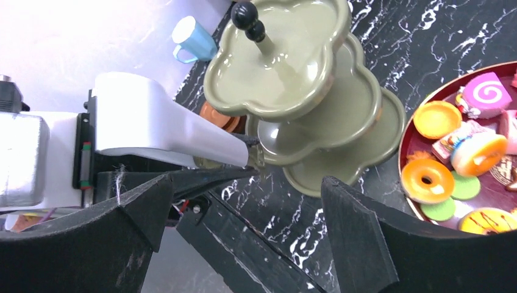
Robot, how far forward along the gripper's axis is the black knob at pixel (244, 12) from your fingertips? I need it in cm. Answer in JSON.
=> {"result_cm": 20.3}
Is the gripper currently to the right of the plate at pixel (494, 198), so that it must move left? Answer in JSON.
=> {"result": false}
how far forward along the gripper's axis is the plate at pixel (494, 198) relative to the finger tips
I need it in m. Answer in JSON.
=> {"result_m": 0.097}
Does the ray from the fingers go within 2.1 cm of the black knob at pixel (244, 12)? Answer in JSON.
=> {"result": true}
